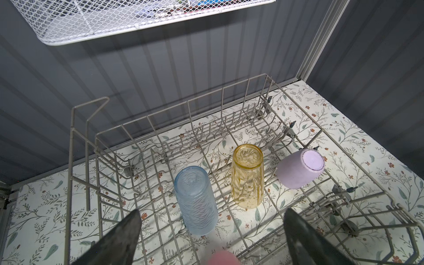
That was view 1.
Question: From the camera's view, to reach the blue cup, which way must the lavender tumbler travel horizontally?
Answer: left

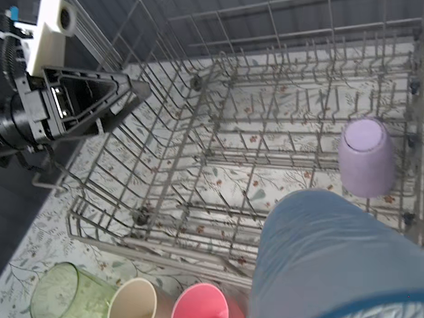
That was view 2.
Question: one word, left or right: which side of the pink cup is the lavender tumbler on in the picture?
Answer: right

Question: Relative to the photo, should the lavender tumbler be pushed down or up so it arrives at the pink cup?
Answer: down

